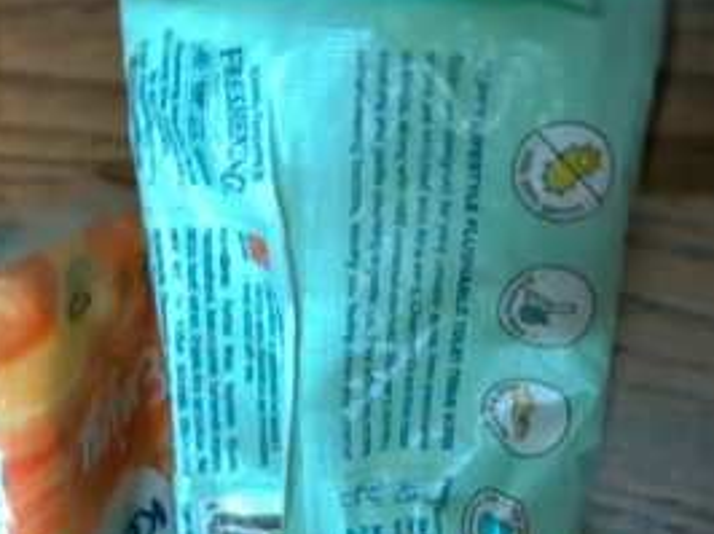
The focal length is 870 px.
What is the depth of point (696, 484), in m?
0.140
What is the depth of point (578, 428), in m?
0.126
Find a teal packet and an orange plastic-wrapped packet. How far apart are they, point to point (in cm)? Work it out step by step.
Teal packet: at (390, 89), depth ≈ 11.2 cm
Orange plastic-wrapped packet: at (14, 304), depth ≈ 11.5 cm
Difference across the image ≈ 5.7 cm
Depth difference = 11.5 - 11.2 = 0.3 cm
Distance = √(difference across the image² + depth difference²) = √(5.7² + 0.3²) = 5.7 cm
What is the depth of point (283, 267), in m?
0.125
